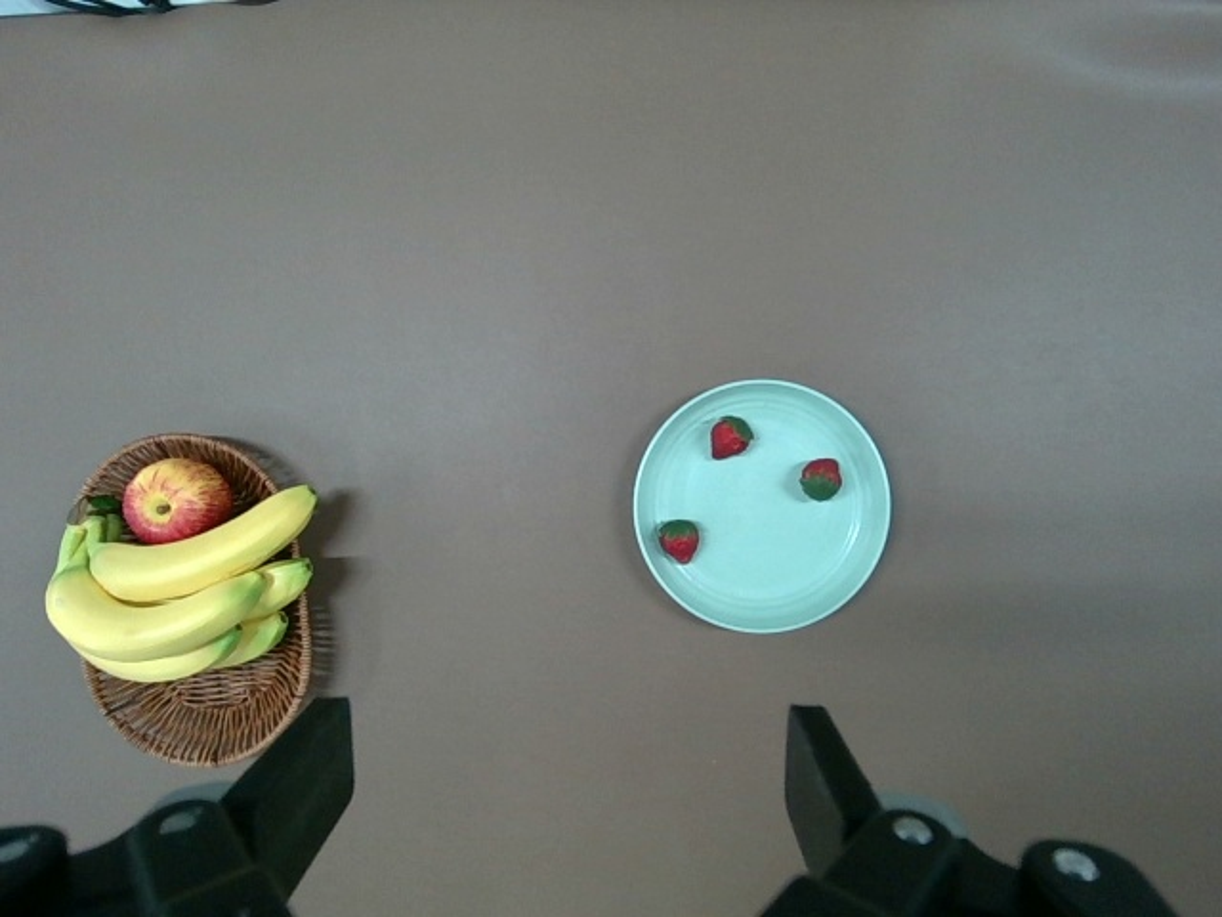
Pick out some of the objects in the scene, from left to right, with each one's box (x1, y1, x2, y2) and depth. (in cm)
- yellow banana: [46, 518, 267, 663]; 54.4 cm
- brown wicker basket: [73, 434, 313, 766]; 63.6 cm
- yellow banana: [78, 627, 242, 682]; 55.5 cm
- yellow banana: [88, 485, 317, 602]; 56.0 cm
- red apple: [122, 458, 233, 544]; 57.1 cm
- yellow banana: [210, 611, 288, 669]; 58.7 cm
- yellow banana: [246, 558, 313, 621]; 57.5 cm
- turquoise plate: [634, 380, 890, 634]; 59.9 cm
- red strawberry: [657, 520, 699, 564]; 57.9 cm
- red strawberry: [710, 416, 754, 460]; 57.0 cm
- red strawberry: [800, 458, 842, 502]; 56.5 cm

